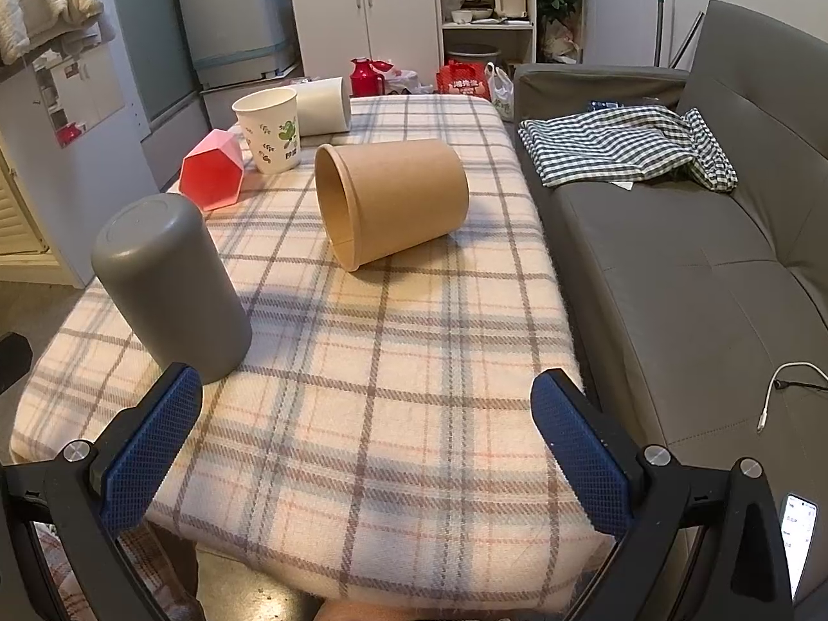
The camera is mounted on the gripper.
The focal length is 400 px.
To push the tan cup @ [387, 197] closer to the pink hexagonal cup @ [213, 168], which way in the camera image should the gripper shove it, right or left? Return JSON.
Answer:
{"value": "left"}
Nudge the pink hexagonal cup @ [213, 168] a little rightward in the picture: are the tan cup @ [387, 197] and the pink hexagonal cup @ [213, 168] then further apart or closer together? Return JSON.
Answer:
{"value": "closer together"}
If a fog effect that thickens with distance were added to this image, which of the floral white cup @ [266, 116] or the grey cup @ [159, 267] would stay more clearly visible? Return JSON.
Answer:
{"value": "the grey cup"}
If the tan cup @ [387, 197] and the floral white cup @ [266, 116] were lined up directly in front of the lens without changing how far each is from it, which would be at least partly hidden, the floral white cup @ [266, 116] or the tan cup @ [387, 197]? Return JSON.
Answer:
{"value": "the floral white cup"}
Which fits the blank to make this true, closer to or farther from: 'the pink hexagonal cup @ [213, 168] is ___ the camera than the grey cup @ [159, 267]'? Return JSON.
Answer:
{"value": "farther from"}
